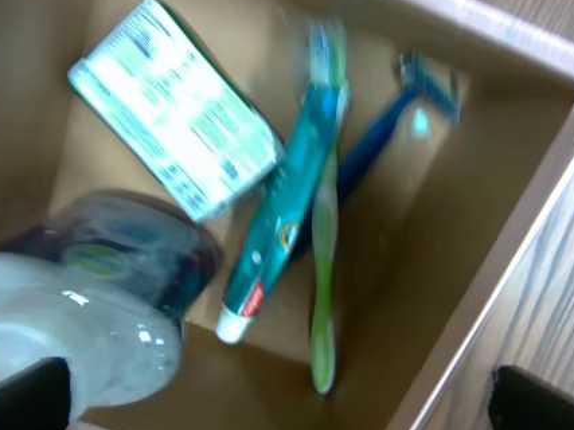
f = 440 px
### Relative to the camera, is the spot at (18,11) nearer than the spot at (63,34)? (yes/no)
Yes

### Which one is deeper in the image, the spot at (39,413) or the spot at (34,277)? Reply in plain English.
the spot at (34,277)

### Which has more distance from the camera: the spot at (299,192) or the spot at (127,320)? Reply in plain English.
The spot at (299,192), I'd say.

